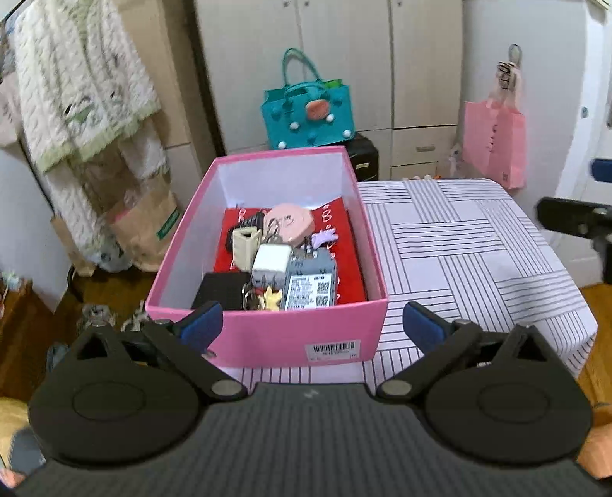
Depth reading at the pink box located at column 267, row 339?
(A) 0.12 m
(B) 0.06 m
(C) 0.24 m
(C)
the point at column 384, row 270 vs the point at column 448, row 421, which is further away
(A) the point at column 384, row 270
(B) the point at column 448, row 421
(A)
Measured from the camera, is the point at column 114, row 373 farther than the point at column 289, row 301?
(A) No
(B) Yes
(A)
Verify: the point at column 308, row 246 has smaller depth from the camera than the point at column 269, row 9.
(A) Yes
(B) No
(A)
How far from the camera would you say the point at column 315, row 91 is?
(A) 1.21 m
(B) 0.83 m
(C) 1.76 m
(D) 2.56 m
(B)
